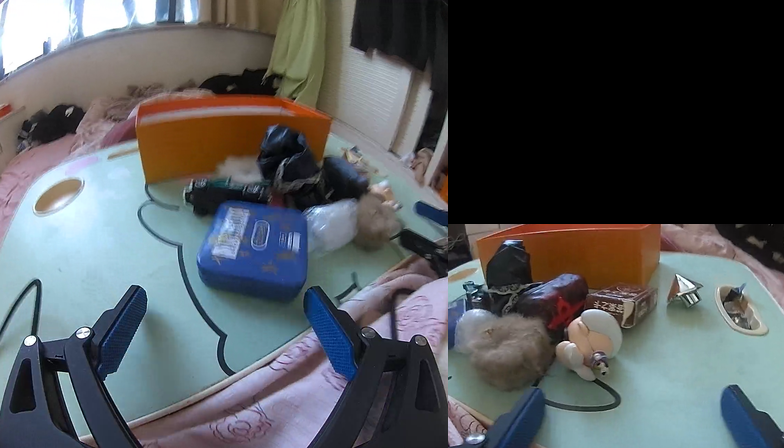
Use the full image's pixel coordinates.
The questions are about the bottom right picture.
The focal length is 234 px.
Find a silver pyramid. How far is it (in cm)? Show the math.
Position in the image: (684, 291)
Opposite edges: (670, 288), (700, 297)
Size in the image = √((700 − 670)² + (297 − 288)²) = 31 px
Actual size ≈ 2.9 cm
Distance = focal length × actual size / size in the image = 234 × 2.9 / 31 = 21.9 cm
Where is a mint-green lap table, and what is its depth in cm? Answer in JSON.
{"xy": [689, 370], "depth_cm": 14.2}
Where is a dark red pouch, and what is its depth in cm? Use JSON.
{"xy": [553, 299], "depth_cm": 15.1}
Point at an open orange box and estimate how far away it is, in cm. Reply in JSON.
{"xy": [587, 250], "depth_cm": 22.9}
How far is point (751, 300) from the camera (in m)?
0.226
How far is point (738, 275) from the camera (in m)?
0.296
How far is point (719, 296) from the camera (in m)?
0.234
